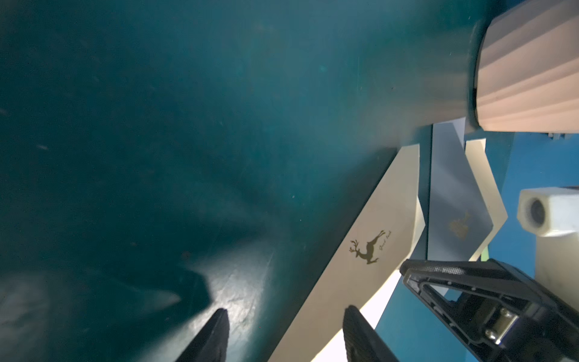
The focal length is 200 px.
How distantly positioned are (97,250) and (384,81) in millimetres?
198

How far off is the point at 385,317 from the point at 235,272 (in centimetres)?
19.9

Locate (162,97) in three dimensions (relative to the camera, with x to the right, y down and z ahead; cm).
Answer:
(-4.7, -3.4, 7.8)

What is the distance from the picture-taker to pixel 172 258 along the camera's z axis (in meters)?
0.09

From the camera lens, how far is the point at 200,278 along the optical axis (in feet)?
0.31

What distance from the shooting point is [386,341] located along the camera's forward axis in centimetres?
23.1

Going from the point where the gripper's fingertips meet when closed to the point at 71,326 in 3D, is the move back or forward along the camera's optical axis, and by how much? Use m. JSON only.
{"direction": "back", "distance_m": 0.024}

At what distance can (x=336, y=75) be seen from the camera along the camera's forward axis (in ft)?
0.42

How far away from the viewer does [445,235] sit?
0.813ft

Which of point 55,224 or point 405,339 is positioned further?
point 405,339

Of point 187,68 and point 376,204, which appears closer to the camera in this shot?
point 187,68

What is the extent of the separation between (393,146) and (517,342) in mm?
160

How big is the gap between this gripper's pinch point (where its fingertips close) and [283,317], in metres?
0.04

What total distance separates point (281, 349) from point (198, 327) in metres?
0.06

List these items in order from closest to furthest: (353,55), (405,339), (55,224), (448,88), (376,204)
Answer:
(55,224) → (353,55) → (376,204) → (448,88) → (405,339)

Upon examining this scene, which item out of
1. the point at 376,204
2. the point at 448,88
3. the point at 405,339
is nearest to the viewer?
the point at 376,204

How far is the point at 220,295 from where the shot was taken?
0.10 metres

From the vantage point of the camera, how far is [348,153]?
147 millimetres

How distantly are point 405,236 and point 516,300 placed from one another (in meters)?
0.10

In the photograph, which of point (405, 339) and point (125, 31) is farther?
point (405, 339)

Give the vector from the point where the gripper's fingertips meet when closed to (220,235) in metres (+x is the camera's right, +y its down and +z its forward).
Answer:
(-0.032, -0.031, 0.003)

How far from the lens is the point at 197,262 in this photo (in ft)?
0.31

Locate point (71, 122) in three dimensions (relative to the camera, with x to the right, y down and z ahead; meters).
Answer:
(-0.068, -0.021, 0.065)

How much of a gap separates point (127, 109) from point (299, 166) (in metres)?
0.08

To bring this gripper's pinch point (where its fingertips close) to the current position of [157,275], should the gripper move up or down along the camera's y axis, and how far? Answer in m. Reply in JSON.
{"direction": "up", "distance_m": 0.018}

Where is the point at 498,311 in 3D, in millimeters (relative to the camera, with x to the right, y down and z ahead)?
(166, 86, 157)

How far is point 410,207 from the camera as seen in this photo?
0.15m
